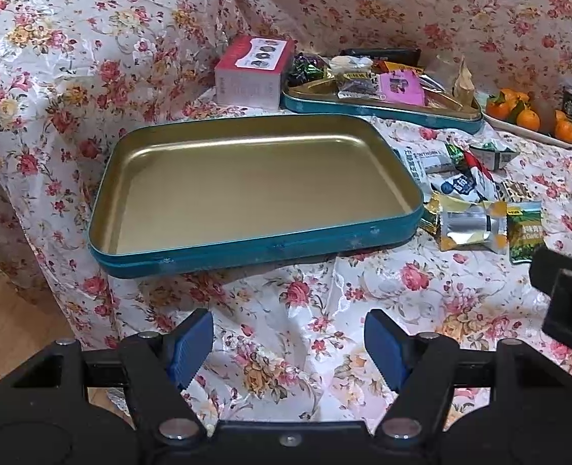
The z-distance from the camera to the spot at <471, 43> is 55cm.
Of the spot at <560, 316> and the spot at <431, 232>, the one nearer the lens is the spot at <560, 316>.
The spot at <430, 146> sits 47cm from the camera.
Checking the spot at <19, 176> against the spot at <0, 321>, the one with less depth is the spot at <19, 176>.
